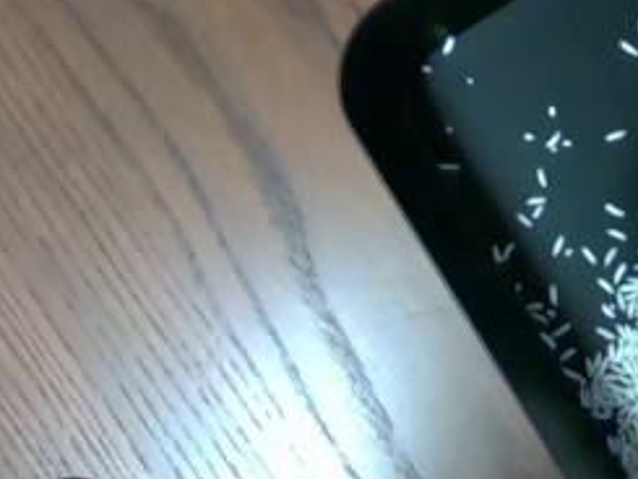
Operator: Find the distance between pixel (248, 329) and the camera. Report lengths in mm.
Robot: Maybe 290 mm.
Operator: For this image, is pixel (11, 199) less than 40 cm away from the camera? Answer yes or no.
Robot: Yes
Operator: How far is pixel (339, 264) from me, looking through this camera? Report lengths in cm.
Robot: The depth is 27.9 cm.
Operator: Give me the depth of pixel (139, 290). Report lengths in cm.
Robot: 30.0 cm from the camera.
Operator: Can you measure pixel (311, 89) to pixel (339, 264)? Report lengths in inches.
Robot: It's about 2.2 in.
